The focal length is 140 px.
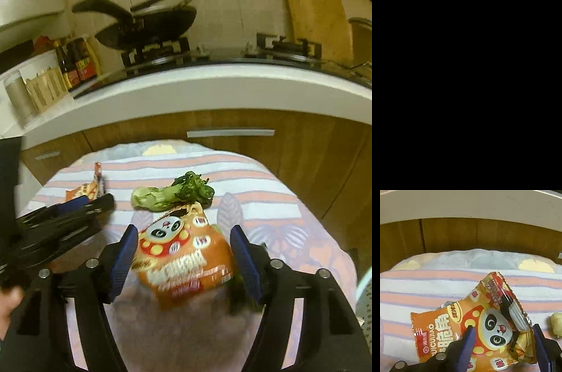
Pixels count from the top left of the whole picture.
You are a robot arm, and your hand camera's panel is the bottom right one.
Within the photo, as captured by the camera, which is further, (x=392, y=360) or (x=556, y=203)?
(x=556, y=203)

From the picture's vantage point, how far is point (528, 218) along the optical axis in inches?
6.66

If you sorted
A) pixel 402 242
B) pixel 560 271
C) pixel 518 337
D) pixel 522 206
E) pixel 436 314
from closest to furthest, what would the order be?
pixel 518 337 < pixel 436 314 < pixel 522 206 < pixel 560 271 < pixel 402 242

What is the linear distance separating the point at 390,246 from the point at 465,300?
0.194 metres

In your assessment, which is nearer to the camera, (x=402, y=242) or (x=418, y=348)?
(x=418, y=348)

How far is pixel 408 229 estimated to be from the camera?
0.691 feet

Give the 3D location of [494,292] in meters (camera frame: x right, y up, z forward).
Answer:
(0.020, -0.010, 0.121)

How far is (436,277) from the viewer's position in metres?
0.170

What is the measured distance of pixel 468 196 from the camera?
0.158m

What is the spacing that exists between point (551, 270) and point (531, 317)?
0.093 m

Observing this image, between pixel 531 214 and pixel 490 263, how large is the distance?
8.7cm

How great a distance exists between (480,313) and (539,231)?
0.497ft

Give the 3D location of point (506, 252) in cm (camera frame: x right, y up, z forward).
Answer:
(5.4, 4.4, 21.4)

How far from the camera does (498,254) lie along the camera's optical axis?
209 millimetres

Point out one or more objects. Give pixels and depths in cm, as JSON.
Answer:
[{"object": "cloth-covered counter", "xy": [387, 290], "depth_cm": 15.7}]

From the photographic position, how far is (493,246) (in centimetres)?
22.1

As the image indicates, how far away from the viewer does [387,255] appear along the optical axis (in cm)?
24.6

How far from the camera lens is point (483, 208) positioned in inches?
6.66
